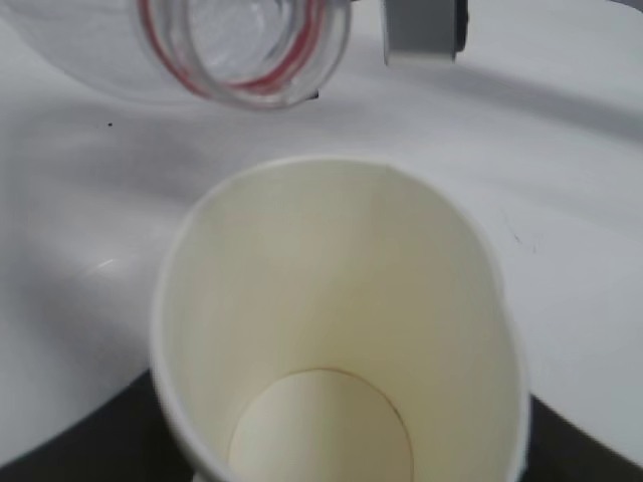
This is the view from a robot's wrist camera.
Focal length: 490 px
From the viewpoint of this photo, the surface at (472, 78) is 37.7 centimetres away.
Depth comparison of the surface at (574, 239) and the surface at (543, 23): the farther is the surface at (543, 23).
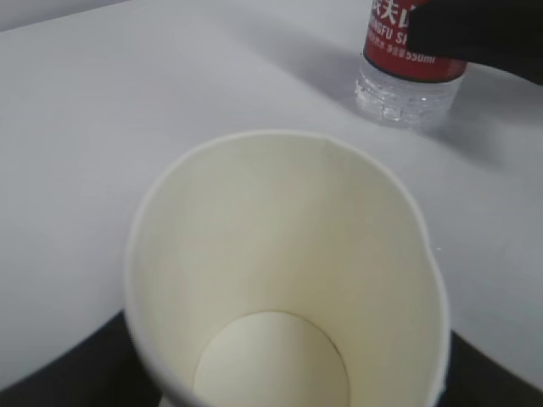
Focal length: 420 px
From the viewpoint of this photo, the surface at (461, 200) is 22.7 centimetres away.
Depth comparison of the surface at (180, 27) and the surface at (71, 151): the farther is the surface at (180, 27).
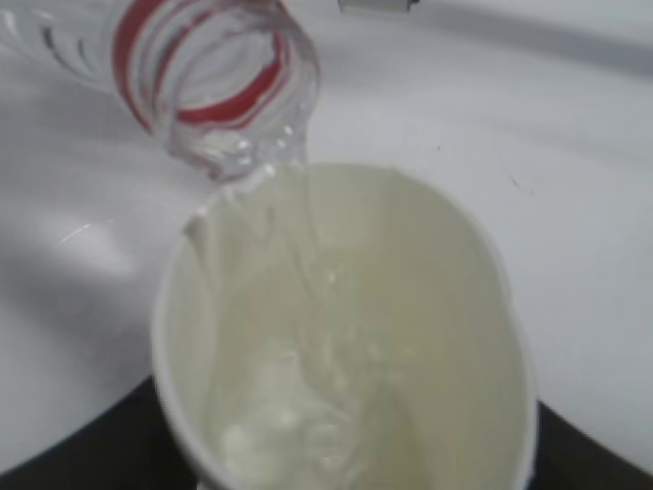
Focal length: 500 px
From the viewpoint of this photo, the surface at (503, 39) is 34.8 centimetres away.
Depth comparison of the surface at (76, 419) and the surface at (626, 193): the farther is the surface at (626, 193).
